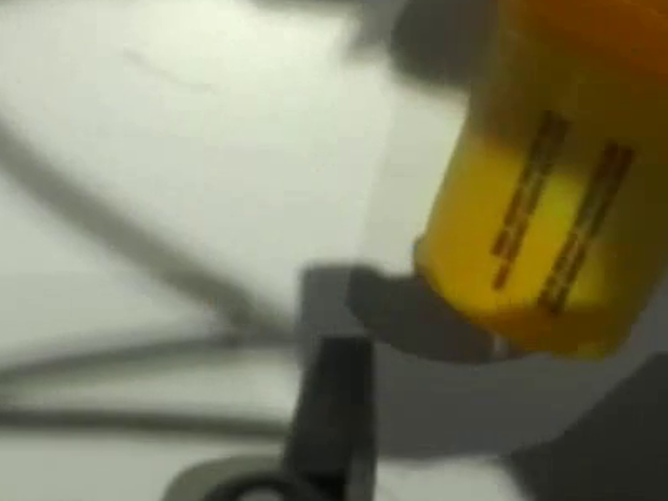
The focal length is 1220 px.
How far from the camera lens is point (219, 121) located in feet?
0.73

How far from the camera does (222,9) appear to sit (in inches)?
8.59

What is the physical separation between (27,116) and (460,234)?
0.09 meters

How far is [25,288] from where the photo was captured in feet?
0.77

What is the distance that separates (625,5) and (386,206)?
0.07m

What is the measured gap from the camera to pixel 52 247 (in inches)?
9.09

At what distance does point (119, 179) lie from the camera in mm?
227

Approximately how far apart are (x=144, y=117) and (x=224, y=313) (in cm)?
3.9

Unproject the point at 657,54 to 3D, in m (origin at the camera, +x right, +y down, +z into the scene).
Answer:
(0.044, -0.027, 0.164)

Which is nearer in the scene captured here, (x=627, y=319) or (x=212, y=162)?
(x=627, y=319)

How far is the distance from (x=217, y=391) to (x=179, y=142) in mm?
47

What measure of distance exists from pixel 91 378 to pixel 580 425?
92mm

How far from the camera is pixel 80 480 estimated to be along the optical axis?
24.1 cm

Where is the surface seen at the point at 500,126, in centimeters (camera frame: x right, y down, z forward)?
(2.5, -1.9, 18.2)

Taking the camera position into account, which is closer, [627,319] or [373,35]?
[627,319]

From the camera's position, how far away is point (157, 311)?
23.2 cm

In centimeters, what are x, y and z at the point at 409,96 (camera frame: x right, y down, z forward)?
(1.4, -2.8, 21.9)

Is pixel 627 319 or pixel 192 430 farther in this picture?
pixel 192 430

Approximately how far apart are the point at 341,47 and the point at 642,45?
0.223 ft

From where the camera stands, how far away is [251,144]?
22.3 centimetres

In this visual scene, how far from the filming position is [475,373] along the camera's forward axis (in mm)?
229
